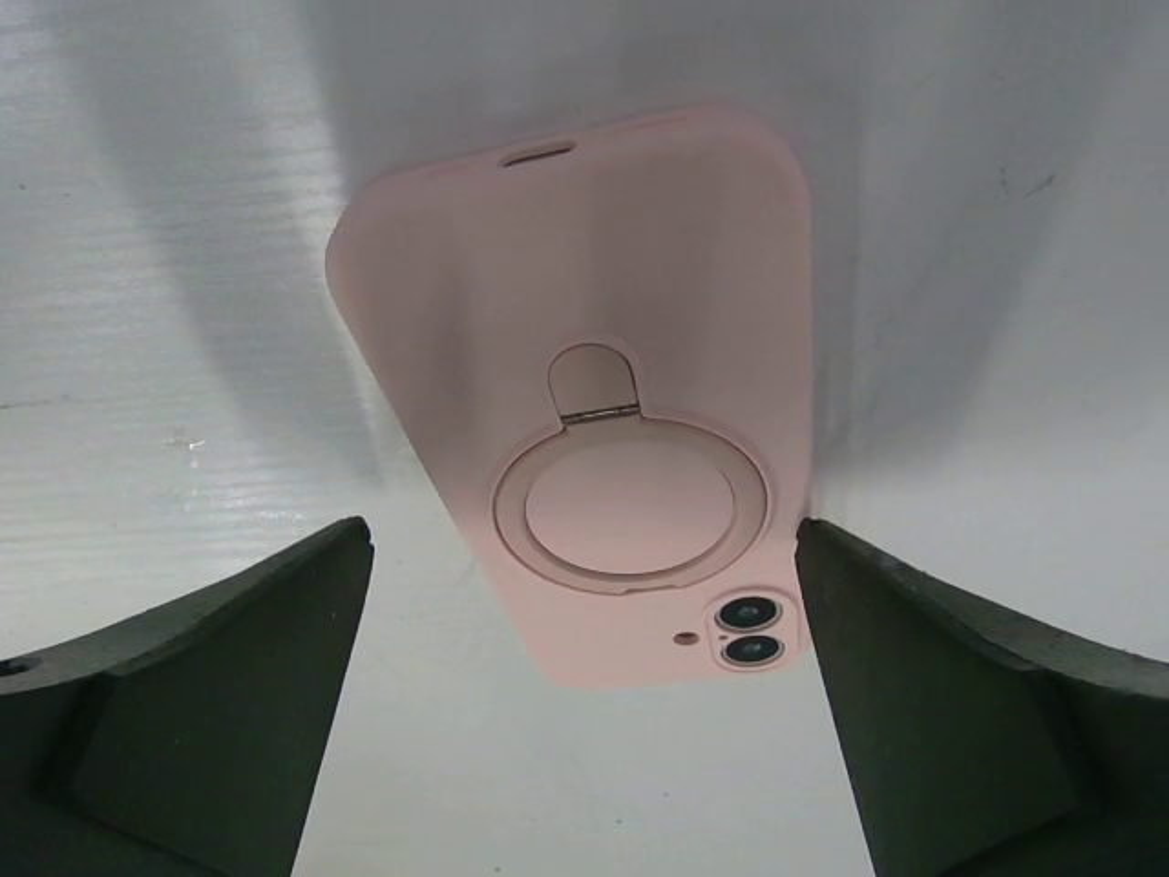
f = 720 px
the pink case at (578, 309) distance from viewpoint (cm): 11.9
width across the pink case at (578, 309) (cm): 7.5
